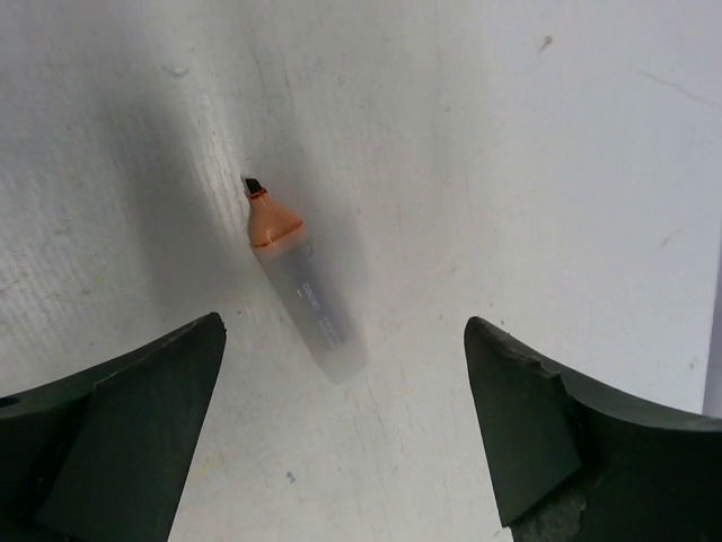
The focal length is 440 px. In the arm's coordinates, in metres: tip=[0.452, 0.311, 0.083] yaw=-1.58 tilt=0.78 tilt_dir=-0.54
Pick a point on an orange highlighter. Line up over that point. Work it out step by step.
Orange highlighter: at (276, 230)
Going straight down, the gripper lands at: (298, 293)
Offset right in the image ≈ -0.009 m
Offset up in the image ≈ 0.027 m
Image right, in the arm's axes = (cos(yaw), sin(yaw)) = (cos(-1.58), sin(-1.58)) = (-0.009, -1.000)
Image up, in the arm's axes = (-sin(yaw), cos(yaw)) = (1.000, -0.009)
Move = offset right × image right + offset up × image up = -0.009 × (-0.009, -1.000) + 0.027 × (1.000, -0.009) = (0.027, 0.009) m
Goal = tip + move = (0.452, 0.311) + (0.027, 0.009) = (0.479, 0.320) m
Distance to move = √(0.027² + 0.009²) = 0.028 m
Lined up to begin with (within 0.02 m)? 0.028 ≥ 0.02, so no
